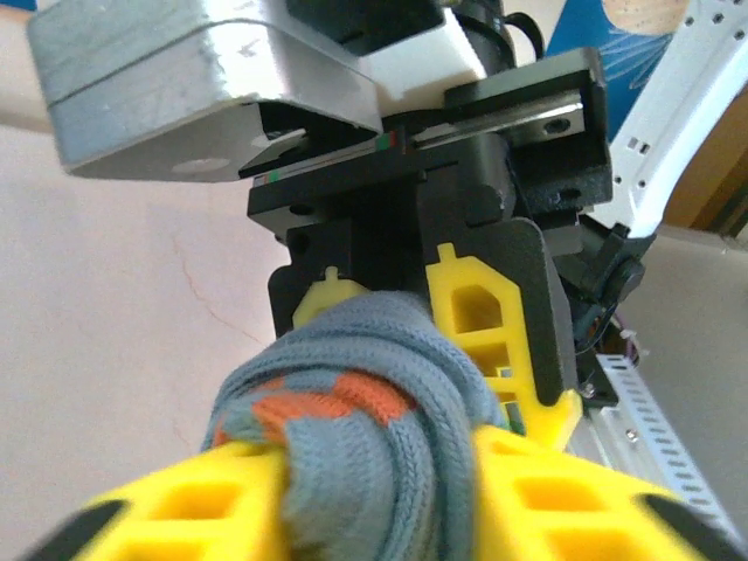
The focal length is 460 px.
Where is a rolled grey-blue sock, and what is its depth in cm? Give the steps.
Pixel: (374, 351)
Edge pixels: (286, 520), (473, 363)
Apparent size = √((473 - 286)² + (520 - 363)²) = 244 px
Physical size ≈ 4.0 cm
Distance from the camera = focal length × physical size / apparent size = 460 × 4.0 / 244 = 7.5 cm
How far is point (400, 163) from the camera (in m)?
0.110
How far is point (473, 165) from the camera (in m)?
0.102
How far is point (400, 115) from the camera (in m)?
0.118
